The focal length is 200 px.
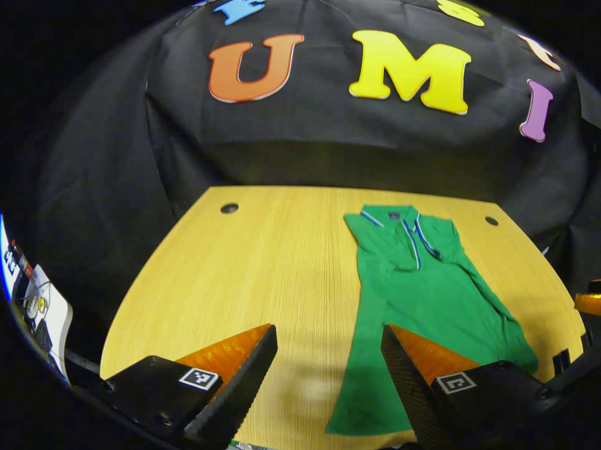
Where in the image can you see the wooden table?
[260, 262]

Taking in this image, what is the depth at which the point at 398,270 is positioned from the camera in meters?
0.284

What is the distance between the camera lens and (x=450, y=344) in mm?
159

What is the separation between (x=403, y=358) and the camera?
72 mm

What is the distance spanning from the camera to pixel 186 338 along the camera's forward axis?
0.659 feet

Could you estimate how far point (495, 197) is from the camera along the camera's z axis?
457 millimetres

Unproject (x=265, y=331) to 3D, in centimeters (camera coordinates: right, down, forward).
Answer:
(-2.6, 7.8, 11.1)

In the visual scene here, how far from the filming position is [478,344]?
0.459 ft

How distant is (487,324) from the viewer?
16.1 cm

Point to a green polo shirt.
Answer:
(422,293)

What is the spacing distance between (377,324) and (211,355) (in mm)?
213

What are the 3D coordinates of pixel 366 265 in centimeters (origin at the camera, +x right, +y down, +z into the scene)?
(10.4, 7.5, 29.7)

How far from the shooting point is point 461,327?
0.176 metres
